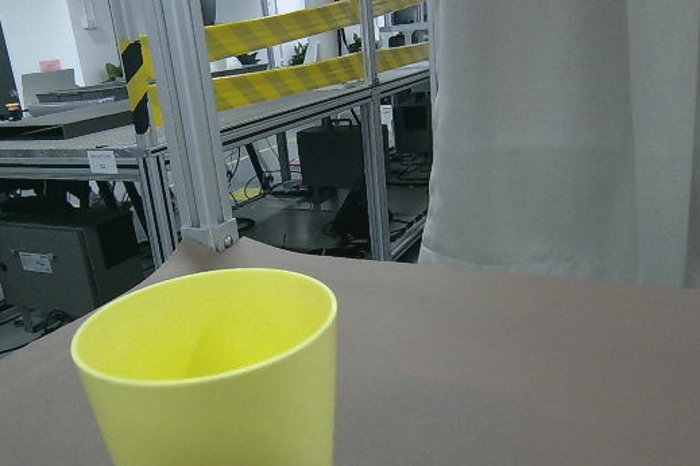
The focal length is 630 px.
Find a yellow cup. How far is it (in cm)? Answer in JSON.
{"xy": [219, 437], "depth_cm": 16.2}
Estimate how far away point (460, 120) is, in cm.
97.0
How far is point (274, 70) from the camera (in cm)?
176.4
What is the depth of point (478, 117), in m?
0.968
